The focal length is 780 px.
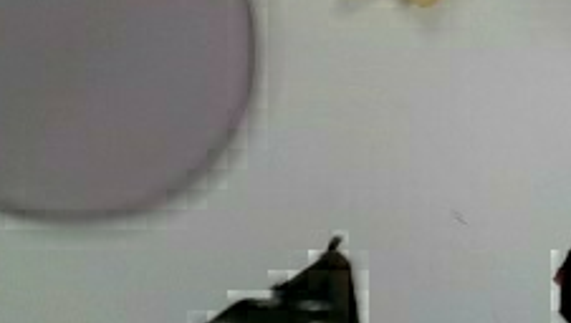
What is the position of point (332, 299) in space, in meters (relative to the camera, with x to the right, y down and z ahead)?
(0.008, 0.024, 0.135)

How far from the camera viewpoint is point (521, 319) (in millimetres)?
516

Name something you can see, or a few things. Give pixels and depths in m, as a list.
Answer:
- grey plate (66, 36): 0.465 m

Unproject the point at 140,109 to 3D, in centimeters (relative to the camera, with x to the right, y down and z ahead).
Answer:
(-8.8, -3.2, 47.6)

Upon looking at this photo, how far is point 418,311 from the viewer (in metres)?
0.516

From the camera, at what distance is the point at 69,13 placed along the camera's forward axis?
0.464 meters

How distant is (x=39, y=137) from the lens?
0.473 meters

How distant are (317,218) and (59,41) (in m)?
0.195

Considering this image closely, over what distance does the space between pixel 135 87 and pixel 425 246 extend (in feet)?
0.703

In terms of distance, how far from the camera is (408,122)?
0.516 meters

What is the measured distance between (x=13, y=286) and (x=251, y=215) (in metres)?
0.156

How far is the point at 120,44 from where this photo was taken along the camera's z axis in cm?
46.9

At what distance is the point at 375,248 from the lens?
51.5cm

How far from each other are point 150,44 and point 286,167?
119mm

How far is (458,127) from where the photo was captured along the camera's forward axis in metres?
0.516
